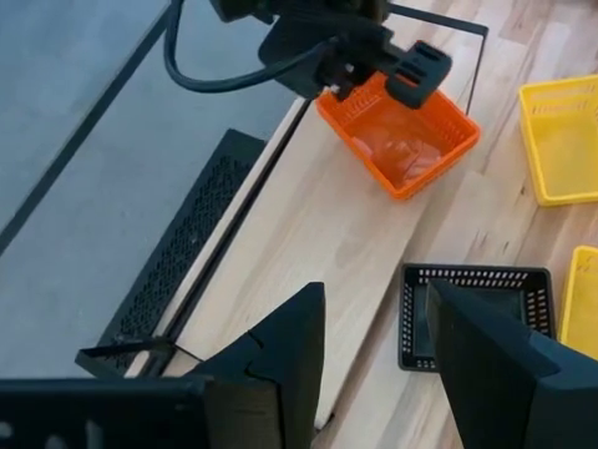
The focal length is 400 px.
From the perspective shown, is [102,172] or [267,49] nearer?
[267,49]

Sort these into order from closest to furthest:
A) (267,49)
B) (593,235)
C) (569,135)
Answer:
(267,49)
(593,235)
(569,135)

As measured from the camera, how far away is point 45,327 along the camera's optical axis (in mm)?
1610

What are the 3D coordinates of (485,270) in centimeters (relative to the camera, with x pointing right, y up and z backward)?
(20.5, -5.0, -42.6)

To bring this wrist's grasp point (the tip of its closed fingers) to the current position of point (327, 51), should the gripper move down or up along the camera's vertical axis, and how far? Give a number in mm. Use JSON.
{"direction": "up", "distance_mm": 147}

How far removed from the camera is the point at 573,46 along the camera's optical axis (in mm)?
533

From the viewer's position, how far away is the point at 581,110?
1.609 ft

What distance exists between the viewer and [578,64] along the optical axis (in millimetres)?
522

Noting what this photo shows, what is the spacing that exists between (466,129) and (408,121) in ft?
0.291

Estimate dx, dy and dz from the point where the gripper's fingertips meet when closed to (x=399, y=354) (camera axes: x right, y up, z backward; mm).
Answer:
(87, -119, -313)

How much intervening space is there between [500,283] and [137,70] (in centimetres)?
195.8

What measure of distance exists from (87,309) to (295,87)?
156.0cm

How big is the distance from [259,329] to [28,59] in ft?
8.590

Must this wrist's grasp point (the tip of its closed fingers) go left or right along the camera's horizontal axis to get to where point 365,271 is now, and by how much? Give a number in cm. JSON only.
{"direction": "right", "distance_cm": 5.7}

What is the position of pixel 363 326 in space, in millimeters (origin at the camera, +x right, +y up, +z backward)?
(72, -112, -442)

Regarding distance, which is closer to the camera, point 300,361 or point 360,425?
point 300,361

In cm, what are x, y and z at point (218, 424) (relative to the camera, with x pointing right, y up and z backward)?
(-0.7, -1.9, -3.8)

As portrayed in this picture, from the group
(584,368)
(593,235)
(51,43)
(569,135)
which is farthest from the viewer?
(51,43)

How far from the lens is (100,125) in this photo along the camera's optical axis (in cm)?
188.9

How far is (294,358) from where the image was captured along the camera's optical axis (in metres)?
0.067

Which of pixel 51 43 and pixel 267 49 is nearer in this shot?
pixel 267 49

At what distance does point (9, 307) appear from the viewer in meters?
1.682

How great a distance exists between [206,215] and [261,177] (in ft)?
1.240

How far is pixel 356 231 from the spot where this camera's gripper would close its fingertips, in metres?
0.373

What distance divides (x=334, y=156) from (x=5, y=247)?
179.8cm

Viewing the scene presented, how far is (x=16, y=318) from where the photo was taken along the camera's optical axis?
1.656 metres

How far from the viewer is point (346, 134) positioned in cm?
46.9
